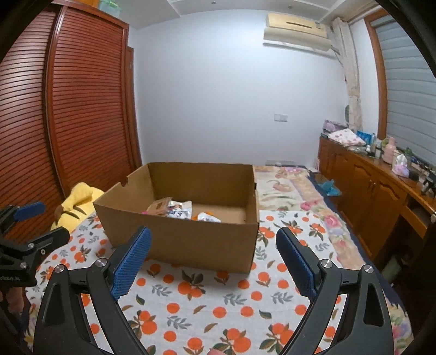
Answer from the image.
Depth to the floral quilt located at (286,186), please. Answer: The depth is 3.7 feet.
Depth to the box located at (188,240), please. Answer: The depth is 0.8 feet.
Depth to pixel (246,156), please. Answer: The depth is 7.0 feet.
